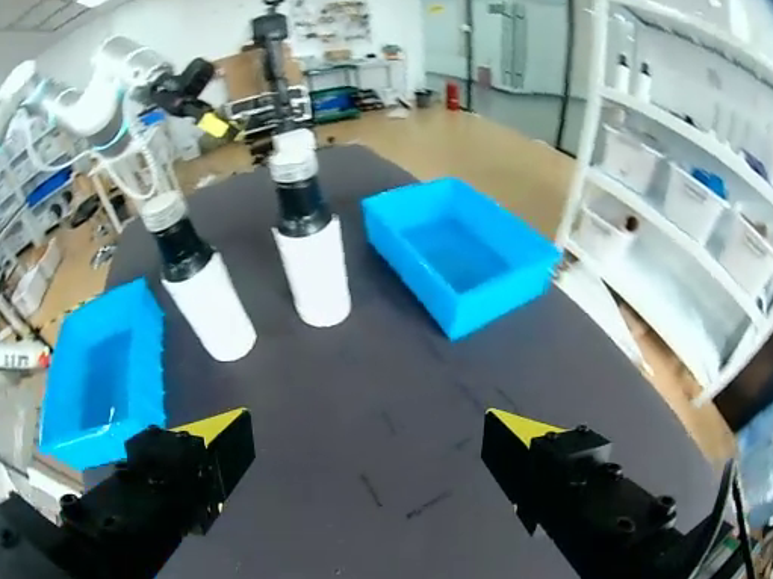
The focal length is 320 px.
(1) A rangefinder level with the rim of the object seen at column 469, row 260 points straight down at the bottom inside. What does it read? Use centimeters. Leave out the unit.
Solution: 7
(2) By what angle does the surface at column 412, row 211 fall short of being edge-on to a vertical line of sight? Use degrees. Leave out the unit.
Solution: 6
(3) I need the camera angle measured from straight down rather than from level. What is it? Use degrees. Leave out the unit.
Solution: 45
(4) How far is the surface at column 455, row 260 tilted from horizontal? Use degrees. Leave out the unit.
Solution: 1
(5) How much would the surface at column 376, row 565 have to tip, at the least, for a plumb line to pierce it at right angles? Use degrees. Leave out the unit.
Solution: 0
